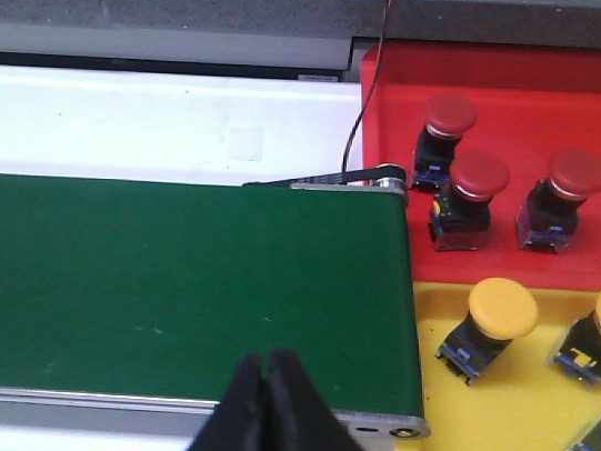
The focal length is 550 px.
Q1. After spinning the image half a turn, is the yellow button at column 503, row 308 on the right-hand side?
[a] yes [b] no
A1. [b] no

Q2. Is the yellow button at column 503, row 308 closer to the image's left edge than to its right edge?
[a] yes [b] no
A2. [b] no

